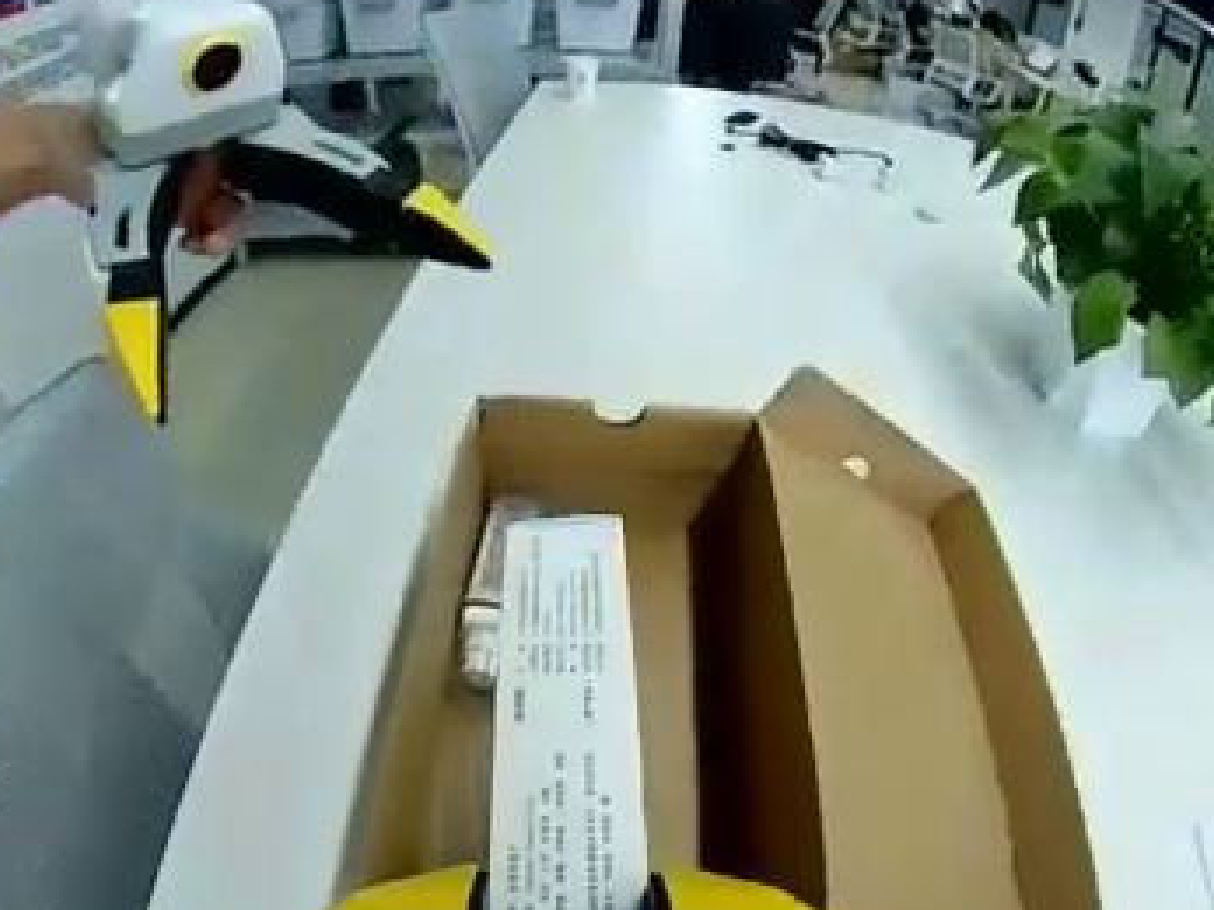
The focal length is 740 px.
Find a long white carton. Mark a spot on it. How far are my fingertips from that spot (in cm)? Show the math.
Where the fingertips would meet: at (633, 852), depth ≈ 12.8 cm
Long white carton: at (565, 775), depth ≈ 13.1 cm
Forward = object depth − fingertip depth = 13.1 − 12.8 = 0.3 cm
Right of the fingertips ≈ -1.3 cm
Down from the fingertips ≈ -1.4 cm
Distance = √(forward² + right² + down²) = √(0.3² + (-1.3)² + (-1.4)²) = 1.9 cm
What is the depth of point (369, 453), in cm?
49.1
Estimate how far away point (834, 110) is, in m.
1.381
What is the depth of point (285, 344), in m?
1.980
